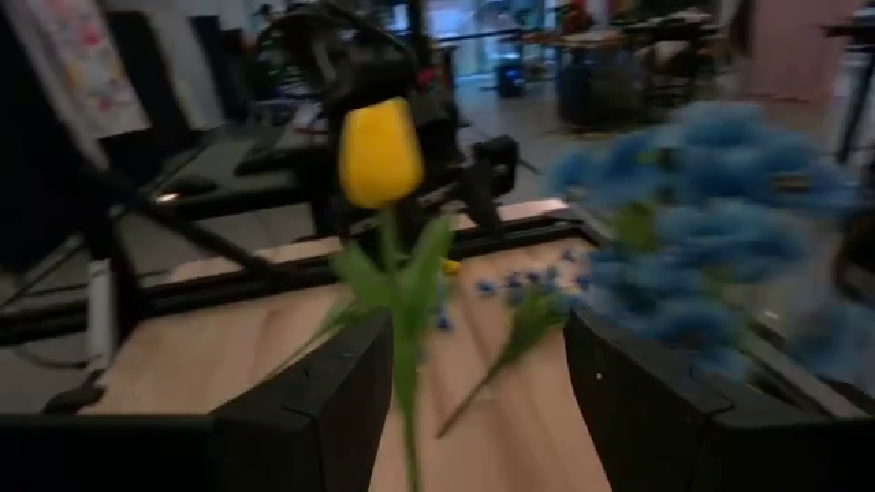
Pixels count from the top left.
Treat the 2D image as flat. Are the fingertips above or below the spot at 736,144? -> Below.
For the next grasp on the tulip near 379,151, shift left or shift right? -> Left.
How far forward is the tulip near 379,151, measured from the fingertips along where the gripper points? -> 123 millimetres.
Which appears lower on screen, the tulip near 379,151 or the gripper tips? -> The gripper tips.
